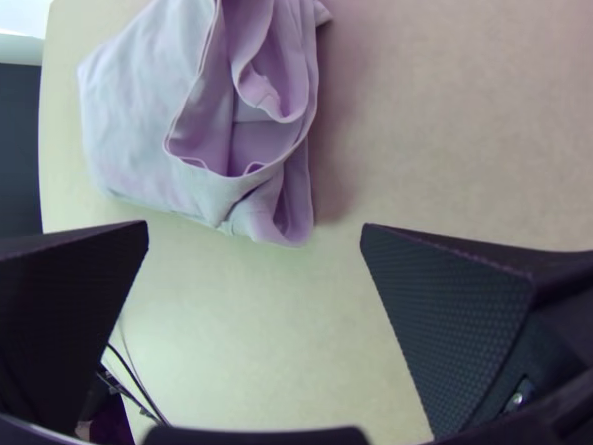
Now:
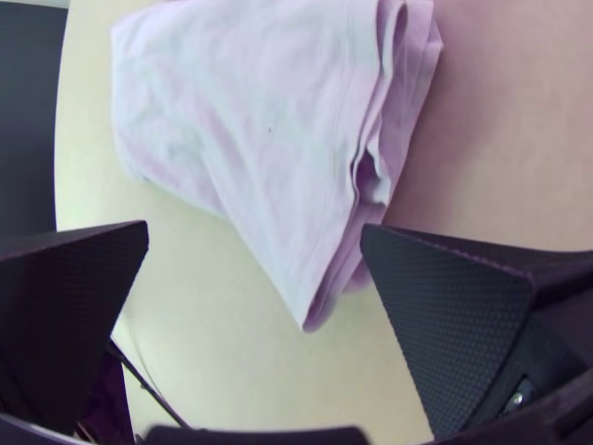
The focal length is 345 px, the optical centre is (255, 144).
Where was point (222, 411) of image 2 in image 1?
[210, 417]
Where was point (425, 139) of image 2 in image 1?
[332, 105]
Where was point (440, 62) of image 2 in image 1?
[335, 39]
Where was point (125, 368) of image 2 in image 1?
[120, 395]
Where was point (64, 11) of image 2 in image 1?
[39, 66]
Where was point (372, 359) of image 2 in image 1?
[329, 326]
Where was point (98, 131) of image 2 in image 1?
[74, 165]
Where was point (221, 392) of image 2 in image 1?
[205, 396]
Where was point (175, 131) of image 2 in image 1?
[133, 141]
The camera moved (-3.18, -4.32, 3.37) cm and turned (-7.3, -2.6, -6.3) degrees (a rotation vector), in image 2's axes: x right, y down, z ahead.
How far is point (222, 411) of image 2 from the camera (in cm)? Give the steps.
In image 1: (210, 417)
Lens distortion: too large to triangulate
Depth by eye ≈ 31.5 cm
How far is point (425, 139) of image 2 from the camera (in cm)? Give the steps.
In image 1: (332, 105)
Lens distortion: too large to triangulate
Depth by eye ≈ 17.6 cm
